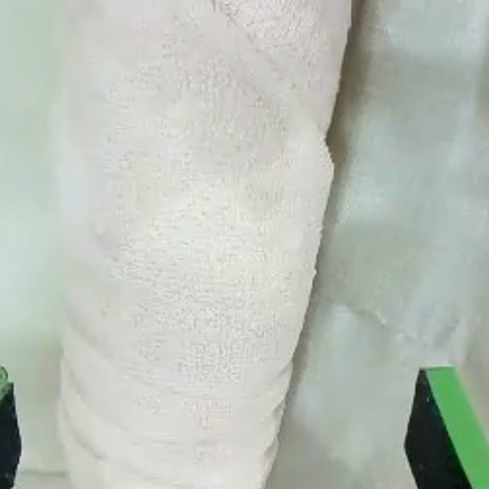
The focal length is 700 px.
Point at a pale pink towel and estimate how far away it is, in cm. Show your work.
Location: (195, 200)
Edge pixels: (63, 198), (322, 221)
Apparent size = √((322 − 63)² + (221 − 198)²) = 260 px
Physical size ≈ 6.8 cm
Distance from the camera = focal length × physical size / apparent size = 700 × 6.8 / 260 = 18.3 cm
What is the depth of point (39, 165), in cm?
22.6
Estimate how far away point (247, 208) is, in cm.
17.2
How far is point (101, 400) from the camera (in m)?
0.20
